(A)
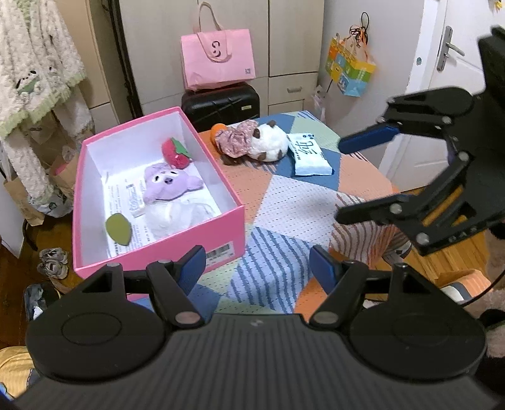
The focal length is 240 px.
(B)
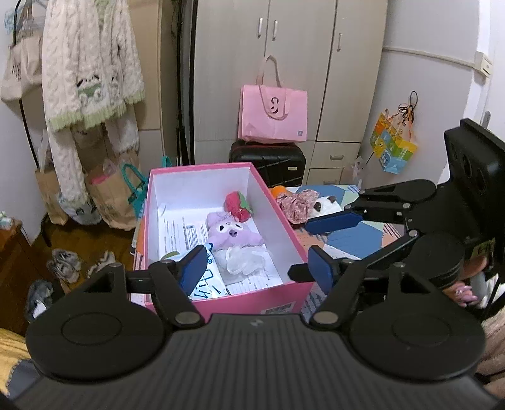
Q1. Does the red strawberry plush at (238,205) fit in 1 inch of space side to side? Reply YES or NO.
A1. NO

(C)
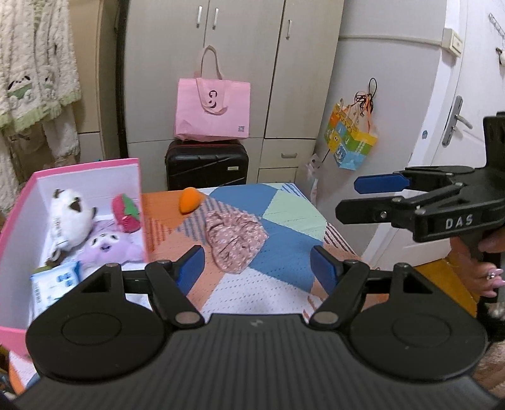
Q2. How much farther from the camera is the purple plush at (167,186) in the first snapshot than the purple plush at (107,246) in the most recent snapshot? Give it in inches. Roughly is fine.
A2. 4 inches

